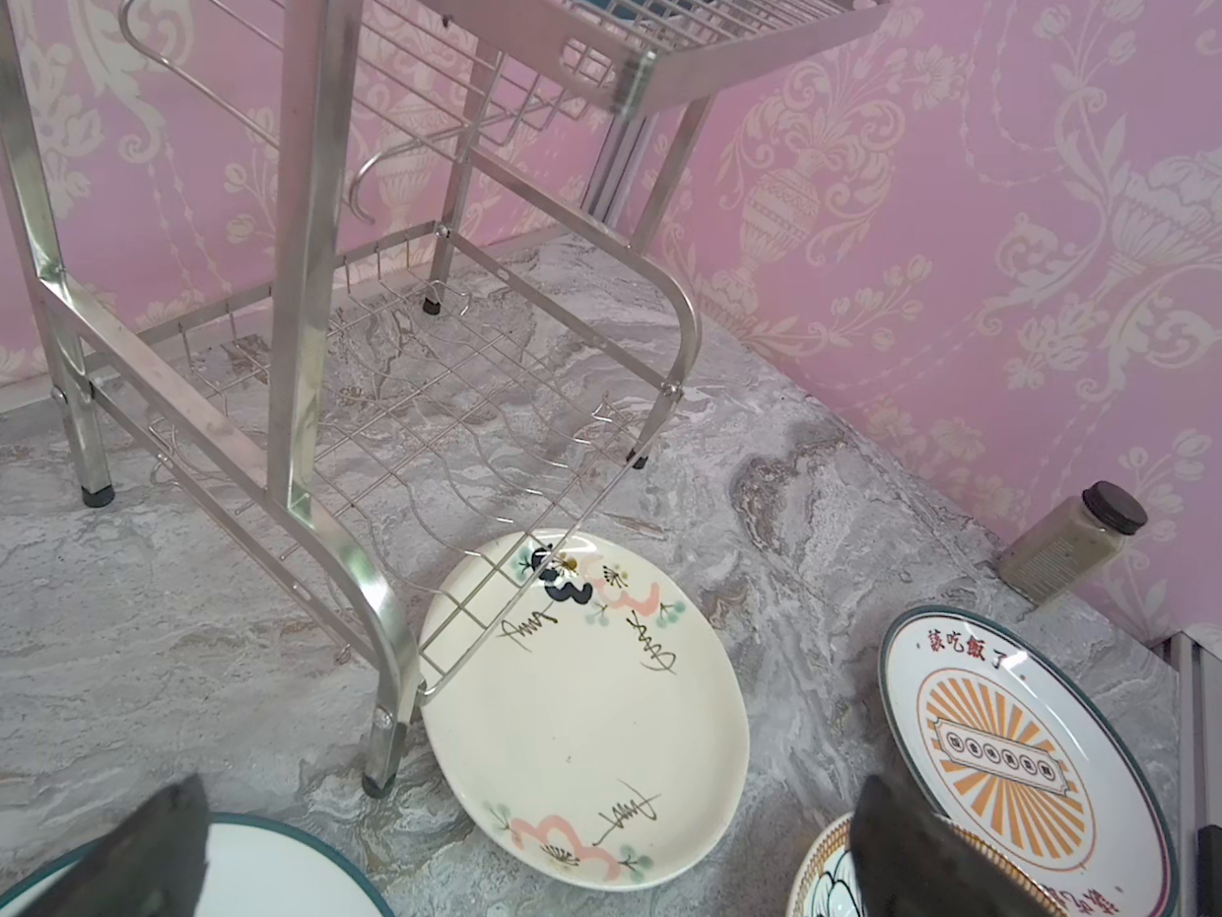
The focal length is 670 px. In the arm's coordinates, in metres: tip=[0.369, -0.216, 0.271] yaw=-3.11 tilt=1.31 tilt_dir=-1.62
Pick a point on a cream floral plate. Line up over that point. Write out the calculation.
Cream floral plate: pixel (584, 726)
Where the gripper would land: below the picture
Offset right in the picture ≈ 0.114 m
Offset up in the picture ≈ 0.143 m
Picture right, in the arm's axes = (cos(yaw), sin(yaw)) = (cos(-3.11), sin(-3.11)) = (-1.000, -0.032)
Picture up, in the arm's axes = (-sin(yaw), cos(yaw)) = (0.032, -1.000)
Move = offset right × picture right + offset up × picture up = 0.114 × (-1.000, -0.032) + 0.143 × (0.032, -1.000) = (-0.109, -0.147) m
Goal = tip + move = (0.369, -0.216) + (-0.109, -0.147) = (0.260, -0.363) m
Distance to move = √((-0.109)² + (-0.147)²) = 0.183 m
Lined up already (within 0.02 m)? 0.183 ≥ 0.02, so no
